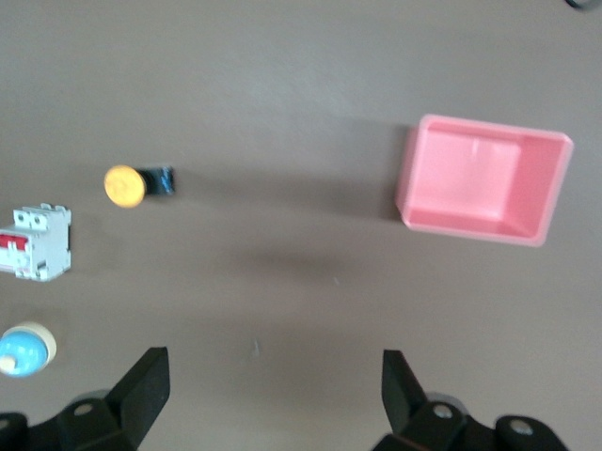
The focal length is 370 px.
Input: Before I do anything, I need to know how wide the yellow button is.
Output: 39 millimetres.
Input: Find the depth of the yellow button.
Output: 343 millimetres.
